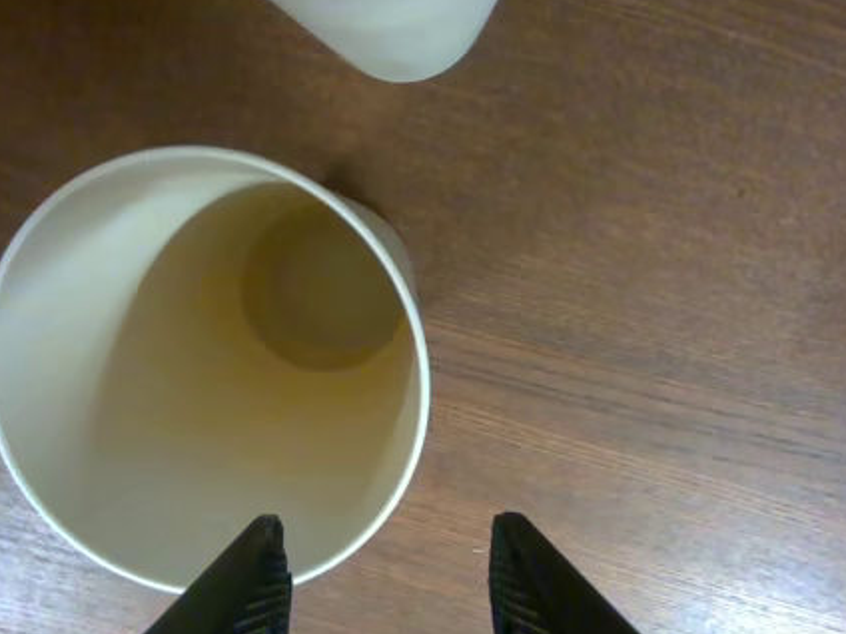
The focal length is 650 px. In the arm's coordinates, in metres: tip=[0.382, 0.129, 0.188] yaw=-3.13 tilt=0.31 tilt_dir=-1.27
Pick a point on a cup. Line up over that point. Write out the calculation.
Cup: at (190, 415)
Where the gripper would land: (432, 323)
Gap right in the image ~ -0.070 m
Gap up in the image ~ -0.013 m
Image right, in the arm's axes = (cos(yaw), sin(yaw)) = (cos(-3.13), sin(-3.13)) = (-1.000, -0.012)
Image up, in the arm's axes = (-sin(yaw), cos(yaw)) = (0.012, -1.000)
Move = gap right * image right + gap up * image up = -0.070 * (-1.000, -0.012) + (-0.013) * (0.012, -1.000) = (0.070, 0.014) m
Target = tip + move = (0.382, 0.129) + (0.070, 0.014) = (0.452, 0.143) m
Distance to move = sqrt(0.070**2 + 0.014**2) = 0.071 m
Lined up to begin with (within 0.02 m)? 0.071 >= 0.02, so no
